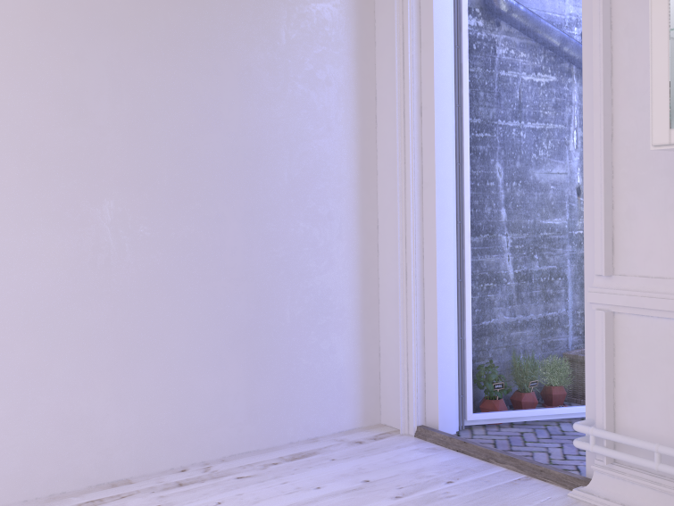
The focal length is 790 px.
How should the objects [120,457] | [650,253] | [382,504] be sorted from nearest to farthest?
[650,253] → [382,504] → [120,457]

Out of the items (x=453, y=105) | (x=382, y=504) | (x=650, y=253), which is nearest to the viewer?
(x=650, y=253)

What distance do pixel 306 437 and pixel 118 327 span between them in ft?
3.51

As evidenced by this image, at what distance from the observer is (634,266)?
9.04 ft

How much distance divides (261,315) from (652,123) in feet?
6.38

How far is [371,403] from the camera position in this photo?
3957mm

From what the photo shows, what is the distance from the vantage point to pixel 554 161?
385 centimetres

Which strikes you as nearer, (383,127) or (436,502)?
(436,502)

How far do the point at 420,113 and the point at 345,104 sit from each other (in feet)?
1.22

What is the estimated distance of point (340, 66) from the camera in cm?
377

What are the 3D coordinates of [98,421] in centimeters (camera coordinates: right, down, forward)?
(-94, 66, 317)

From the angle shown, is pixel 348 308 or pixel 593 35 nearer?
pixel 593 35

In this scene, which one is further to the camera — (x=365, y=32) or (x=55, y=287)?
(x=365, y=32)

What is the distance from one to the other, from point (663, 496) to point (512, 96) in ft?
6.38

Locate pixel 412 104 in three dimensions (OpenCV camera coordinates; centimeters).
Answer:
(35, -69, 367)

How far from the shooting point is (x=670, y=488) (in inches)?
105

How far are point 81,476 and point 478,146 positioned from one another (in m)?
2.26

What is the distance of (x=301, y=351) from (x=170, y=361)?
2.11 ft

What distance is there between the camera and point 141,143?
10.6ft

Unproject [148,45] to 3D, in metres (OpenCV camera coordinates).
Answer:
(-0.77, -0.85, 3.23)

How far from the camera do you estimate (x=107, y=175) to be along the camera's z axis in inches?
124

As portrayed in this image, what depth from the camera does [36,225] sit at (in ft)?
9.86

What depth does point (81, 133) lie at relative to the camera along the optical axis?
10.1 ft
